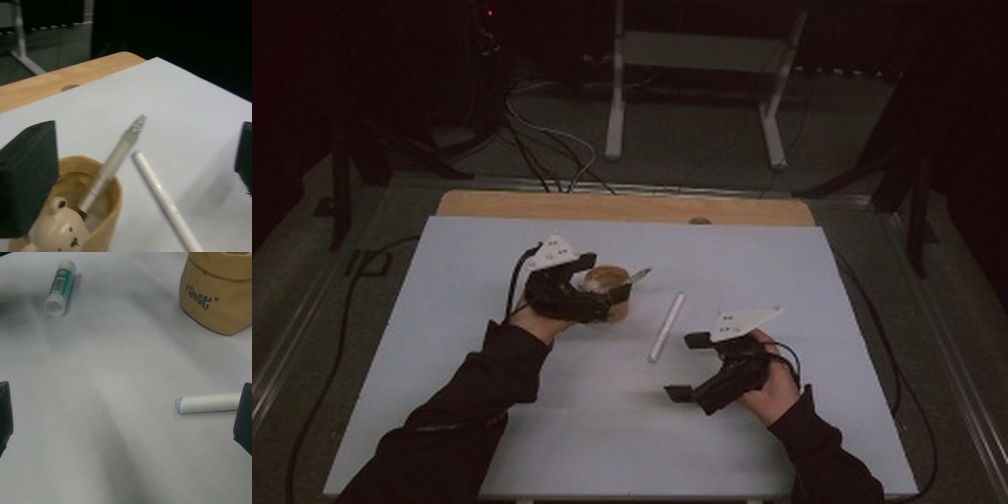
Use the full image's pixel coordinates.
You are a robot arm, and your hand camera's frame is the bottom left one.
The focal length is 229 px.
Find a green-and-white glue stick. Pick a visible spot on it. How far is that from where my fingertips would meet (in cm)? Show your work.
Where the fingertips would meet: pixel (117, 391), depth ≈ 11.2 cm
Green-and-white glue stick: pixel (61, 285), depth ≈ 28.7 cm
Ahead = object depth − fingertip depth = 28.7 − 11.2 = 17.5 cm
Right of the fingertips ≈ -5.7 cm
Down from the fingertips ≈ -12.3 cm
Straight-line distance = √(ahead² + right² + down²) = √(17.5² + (-5.7)² + (-12.3)²) = 22.1 cm
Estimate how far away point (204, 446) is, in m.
0.160
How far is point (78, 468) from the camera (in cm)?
16.9
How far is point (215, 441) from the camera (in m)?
0.160
